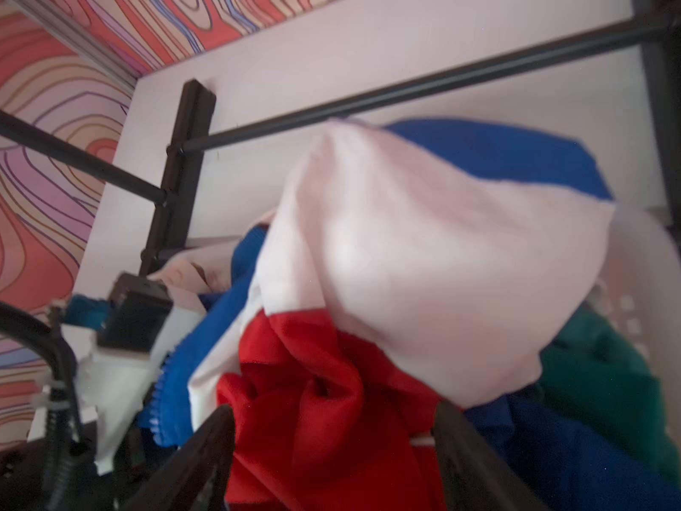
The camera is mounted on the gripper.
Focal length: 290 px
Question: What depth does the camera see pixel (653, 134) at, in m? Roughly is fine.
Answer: 0.23 m

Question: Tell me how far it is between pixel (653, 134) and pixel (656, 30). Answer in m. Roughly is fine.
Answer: 0.07 m

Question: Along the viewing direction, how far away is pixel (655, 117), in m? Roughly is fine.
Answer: 0.23 m

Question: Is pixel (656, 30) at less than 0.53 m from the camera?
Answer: yes

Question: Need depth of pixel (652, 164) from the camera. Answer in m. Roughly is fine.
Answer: 0.22 m

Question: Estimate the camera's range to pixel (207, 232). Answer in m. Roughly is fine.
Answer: 0.41 m

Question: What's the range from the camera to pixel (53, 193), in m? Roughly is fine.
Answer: 0.55 m

